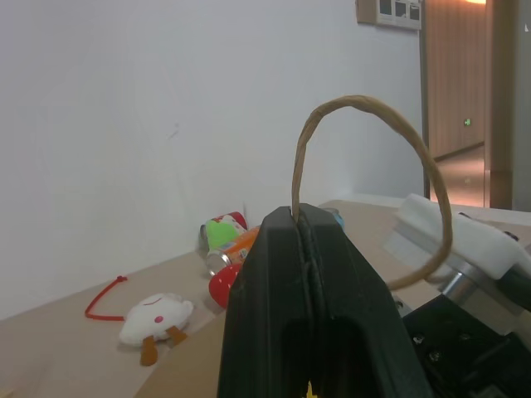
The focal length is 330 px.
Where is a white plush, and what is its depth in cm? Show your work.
Position in the image: (163, 311)
Opposite edges: (123, 326), (193, 308)
Size in the image = sqrt((193 - 123)^2 + (326 - 308)^2) = 72 px
Physical size: about 8.7 cm
Depth = focal length * physical size / size in the image = 330 * 8.7 / 72 = 39.9 cm
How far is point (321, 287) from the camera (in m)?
0.062
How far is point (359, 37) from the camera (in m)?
0.956
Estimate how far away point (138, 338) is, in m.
0.393
